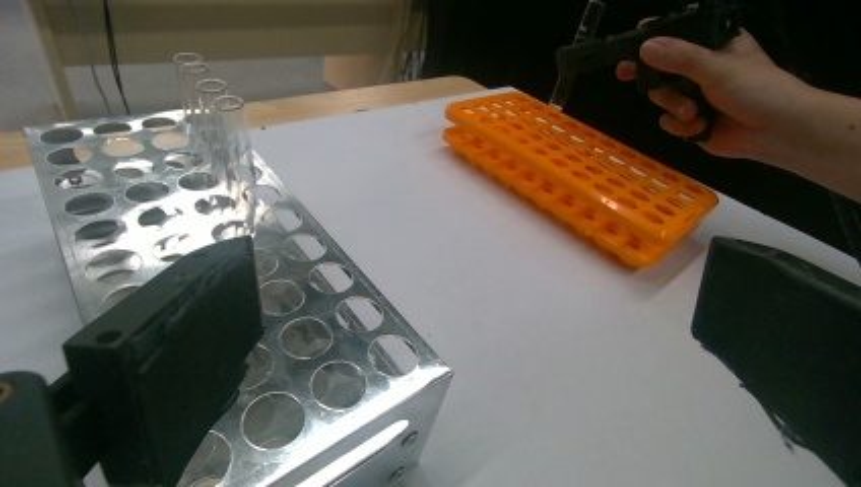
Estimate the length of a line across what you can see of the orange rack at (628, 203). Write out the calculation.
Real size ≈ 23.8 cm
Edge pixels: (447, 111), (685, 235)
Size in the image = √((685 - 447)² + (235 - 111)²) = 268 px
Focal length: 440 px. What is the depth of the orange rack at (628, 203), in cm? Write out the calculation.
Distance = focal length × real size / size in the image = 440 × 23.8 / 268 = 39.1 cm
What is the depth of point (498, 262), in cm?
33.9
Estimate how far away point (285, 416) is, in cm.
14.0
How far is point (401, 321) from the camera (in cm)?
18.2
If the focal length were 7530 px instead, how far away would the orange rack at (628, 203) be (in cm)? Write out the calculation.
Distance = focal length × real size / size in the image = 7530 × 23.8 / 268 = 668.7 cm
